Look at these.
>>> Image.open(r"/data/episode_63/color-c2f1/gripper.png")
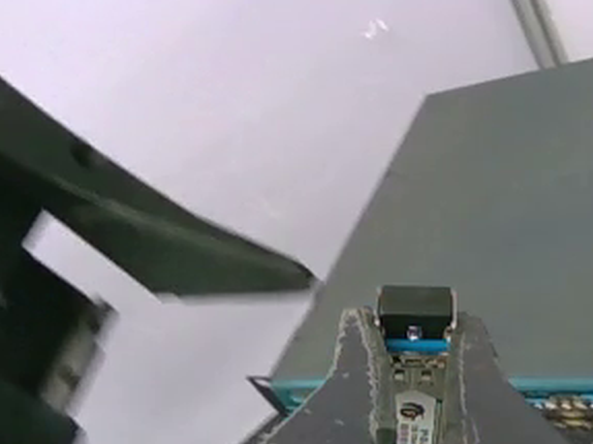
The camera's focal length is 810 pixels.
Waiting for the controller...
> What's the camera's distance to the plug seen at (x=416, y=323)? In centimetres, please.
13.2 centimetres.
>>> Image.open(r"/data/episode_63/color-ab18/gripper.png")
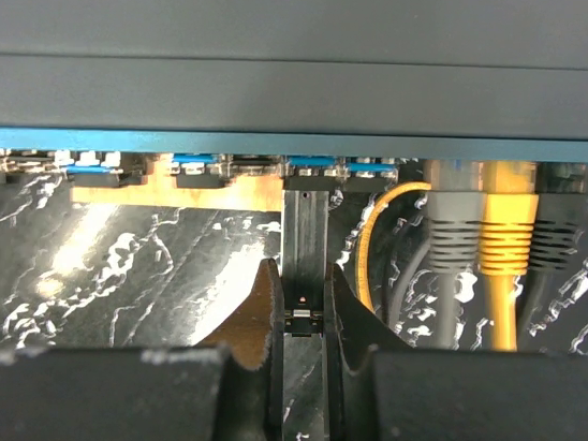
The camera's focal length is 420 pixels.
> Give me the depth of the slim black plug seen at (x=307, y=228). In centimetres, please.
It's about 13.0 centimetres away.
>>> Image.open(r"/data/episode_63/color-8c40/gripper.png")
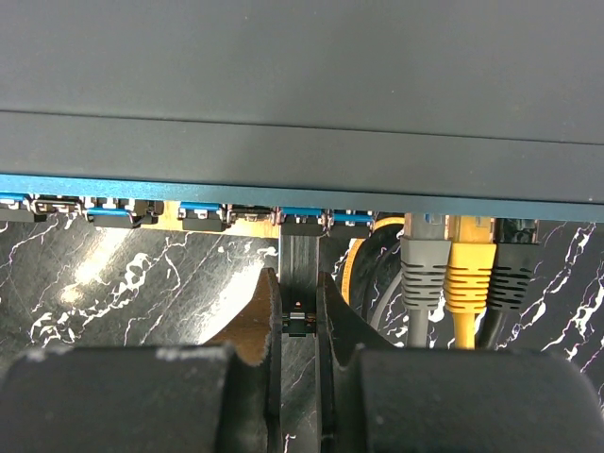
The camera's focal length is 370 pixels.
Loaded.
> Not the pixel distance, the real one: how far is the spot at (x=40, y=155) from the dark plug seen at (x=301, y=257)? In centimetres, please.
roughly 8.1 centimetres
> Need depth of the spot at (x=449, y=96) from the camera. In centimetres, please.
It's 9.5 centimetres away.
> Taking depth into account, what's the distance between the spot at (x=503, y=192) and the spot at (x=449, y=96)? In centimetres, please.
Close to 3.0 centimetres.
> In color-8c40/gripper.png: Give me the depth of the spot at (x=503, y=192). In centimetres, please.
9.9 centimetres.
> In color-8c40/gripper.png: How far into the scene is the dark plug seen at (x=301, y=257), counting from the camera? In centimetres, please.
The dark plug seen at (x=301, y=257) sits about 12.9 centimetres away.
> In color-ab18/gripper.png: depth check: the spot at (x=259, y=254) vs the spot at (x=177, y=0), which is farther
the spot at (x=259, y=254)
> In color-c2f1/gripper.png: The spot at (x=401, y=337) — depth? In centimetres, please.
The camera is 13.3 centimetres from the spot at (x=401, y=337).
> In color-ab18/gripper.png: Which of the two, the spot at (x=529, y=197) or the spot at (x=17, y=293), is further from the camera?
The spot at (x=17, y=293) sits farther back.
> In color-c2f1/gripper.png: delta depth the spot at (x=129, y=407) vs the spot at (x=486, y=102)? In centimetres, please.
33.7 centimetres behind.
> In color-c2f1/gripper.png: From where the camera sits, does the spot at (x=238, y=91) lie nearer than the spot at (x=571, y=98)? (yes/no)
no
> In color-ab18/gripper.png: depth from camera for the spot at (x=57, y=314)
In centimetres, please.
42.7 centimetres from the camera.
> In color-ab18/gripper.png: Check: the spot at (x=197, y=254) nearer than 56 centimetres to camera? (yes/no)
yes
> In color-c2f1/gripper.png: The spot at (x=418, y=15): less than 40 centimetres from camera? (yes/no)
no
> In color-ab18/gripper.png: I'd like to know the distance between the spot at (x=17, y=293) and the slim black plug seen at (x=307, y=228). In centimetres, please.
About 41.1 centimetres apart.
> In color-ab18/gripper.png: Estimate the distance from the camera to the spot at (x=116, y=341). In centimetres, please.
Roughly 43.2 centimetres from the viewpoint.
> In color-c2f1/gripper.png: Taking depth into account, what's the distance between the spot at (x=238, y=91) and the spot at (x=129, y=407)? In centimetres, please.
approx 36.6 centimetres
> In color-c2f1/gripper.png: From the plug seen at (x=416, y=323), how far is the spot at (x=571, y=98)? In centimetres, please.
44.6 centimetres
